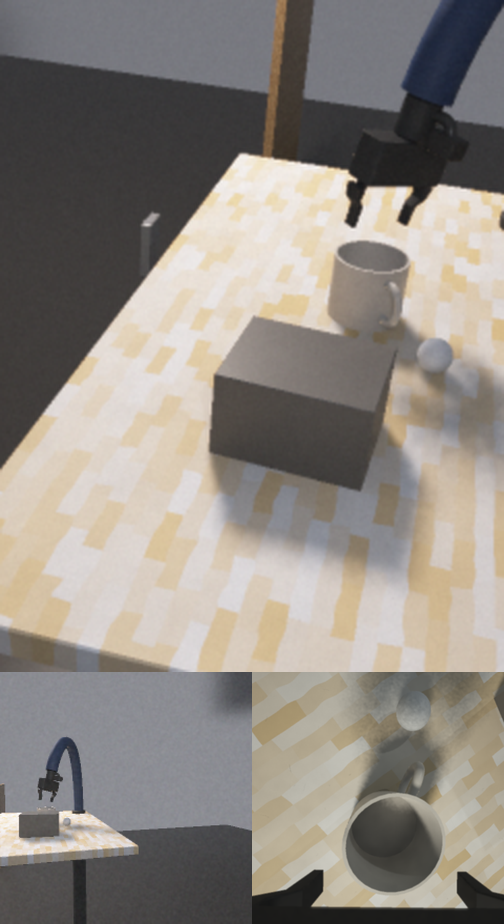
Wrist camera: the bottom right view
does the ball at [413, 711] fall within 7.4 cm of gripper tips No.
